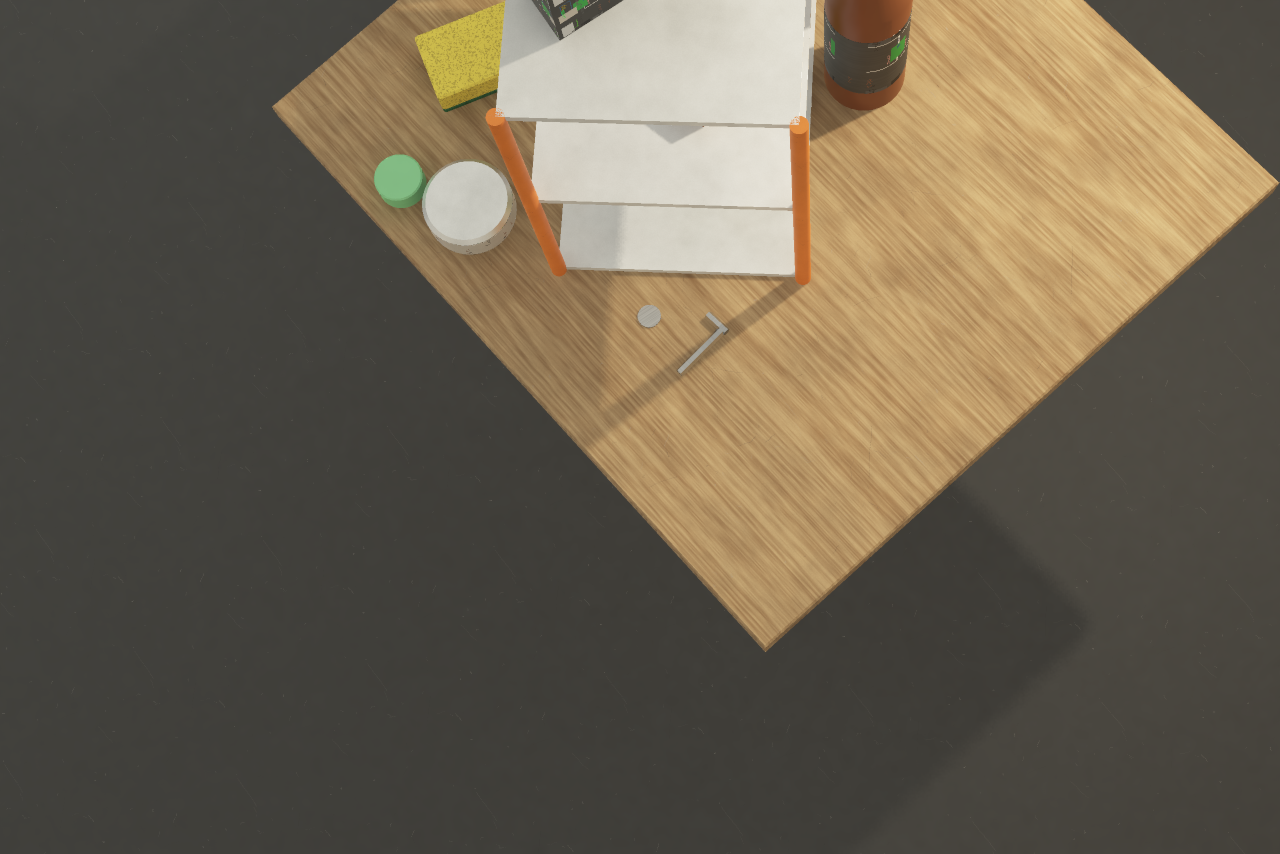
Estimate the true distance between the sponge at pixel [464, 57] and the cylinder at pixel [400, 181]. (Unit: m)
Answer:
It comes to 0.13 m.
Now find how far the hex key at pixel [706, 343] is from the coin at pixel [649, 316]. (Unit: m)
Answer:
roughly 0.06 m
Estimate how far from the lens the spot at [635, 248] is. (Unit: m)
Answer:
Looks like 1.80 m.
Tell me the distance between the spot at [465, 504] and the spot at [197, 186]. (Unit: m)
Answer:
Approximately 0.59 m.
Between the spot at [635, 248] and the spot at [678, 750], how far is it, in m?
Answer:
About 0.85 m apart.
